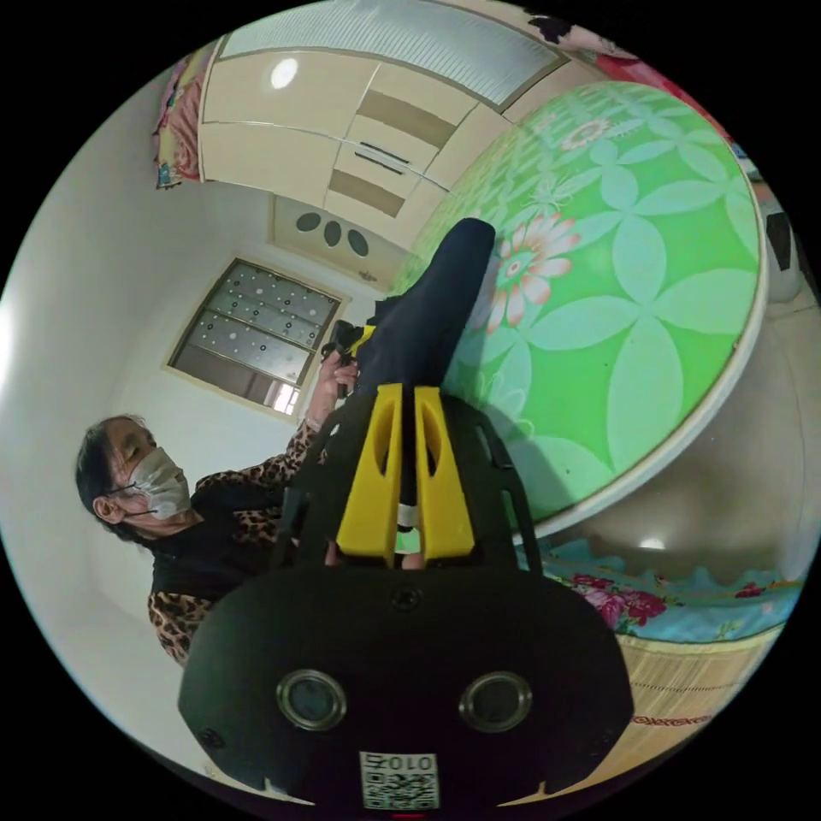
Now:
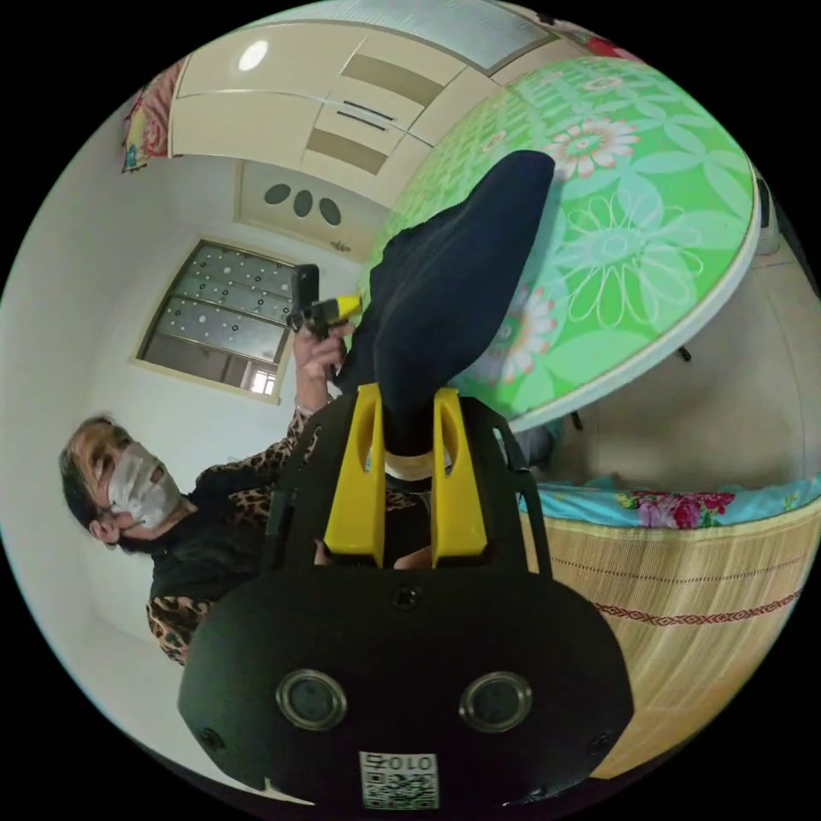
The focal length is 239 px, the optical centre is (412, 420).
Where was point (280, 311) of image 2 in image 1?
[307, 336]
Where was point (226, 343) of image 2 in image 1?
[253, 361]
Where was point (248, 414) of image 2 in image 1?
[268, 430]
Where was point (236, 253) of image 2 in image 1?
[268, 275]
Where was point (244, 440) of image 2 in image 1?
[261, 454]
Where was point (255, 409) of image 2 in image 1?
[275, 426]
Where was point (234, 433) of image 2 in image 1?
[253, 446]
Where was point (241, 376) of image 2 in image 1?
[265, 394]
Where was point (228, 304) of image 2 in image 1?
[258, 324]
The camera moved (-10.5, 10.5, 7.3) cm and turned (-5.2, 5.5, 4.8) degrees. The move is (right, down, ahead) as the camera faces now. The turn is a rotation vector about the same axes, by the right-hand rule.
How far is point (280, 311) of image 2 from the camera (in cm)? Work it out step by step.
In image 1: (307, 336)
Lens distortion: too large to triangulate
Depth: about 228.5 cm
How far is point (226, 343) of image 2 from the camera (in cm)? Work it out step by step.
In image 1: (253, 361)
Lens distortion: too large to triangulate
Depth: about 199.4 cm
